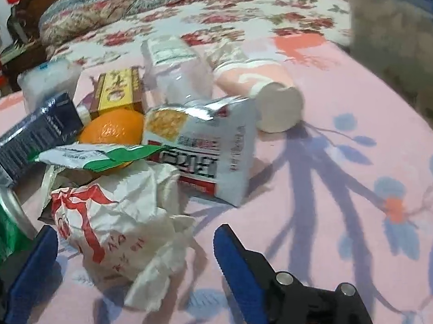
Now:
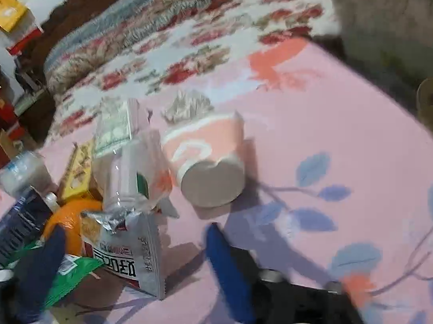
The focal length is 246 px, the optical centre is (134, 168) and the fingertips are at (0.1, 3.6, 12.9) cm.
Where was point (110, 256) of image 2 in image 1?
[191, 152]
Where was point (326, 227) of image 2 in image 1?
[364, 161]
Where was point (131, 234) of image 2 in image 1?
[230, 122]
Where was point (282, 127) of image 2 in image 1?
[314, 90]
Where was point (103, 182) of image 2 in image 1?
[162, 91]
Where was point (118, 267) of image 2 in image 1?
[196, 167]
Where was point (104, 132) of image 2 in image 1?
[161, 50]
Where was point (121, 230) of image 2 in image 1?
[220, 116]
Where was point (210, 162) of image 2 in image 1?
[282, 85]
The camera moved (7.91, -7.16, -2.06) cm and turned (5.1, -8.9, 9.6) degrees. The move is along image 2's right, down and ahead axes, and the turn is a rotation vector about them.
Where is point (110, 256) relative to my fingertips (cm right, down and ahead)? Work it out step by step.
Same point in image 1: (191, 152)
Lens distortion: small
Corrected for the turn = (191, 152) rotated by (-5.1, 8.9, -9.6) degrees = (231, 161)
Shift in x = 231 - 110 = 121 px
Pixels from centre = 231 - 134 = 97 px
Depth = (focal length · move right - pixels from centre · move ahead) / shift = (246 · 7.91 - 97 · (-2.06)) / 121 = (1945.86 - (-199.82)) / 121 = 2145.68 / 121 = 17.7 cm
Right of the camera ≈ -1.8 cm
Down from the camera ≈ 6.7 cm
Offset = (right, down, depth) - fingertips = (-1.8, 6.7, 17.7) - (0.1, 3.6, 12.9) = (-1.9, 3.1, 4.8) cm
Is that point where the fingertips would close? no
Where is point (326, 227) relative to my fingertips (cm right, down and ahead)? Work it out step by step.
Same point in image 1: (364, 161)
Lens distortion: too large to triangulate
Estimated depth ≈ 13.1 cm
Right of the camera ≈ 13.6 cm
Down from the camera ≈ 4.2 cm
Offset = (right, down, depth) - fingertips = (13.6, 4.2, 13.1) - (0.1, 3.6, 12.9) = (13.5, 0.6, 0.2) cm
Is that point where the fingertips would close? no
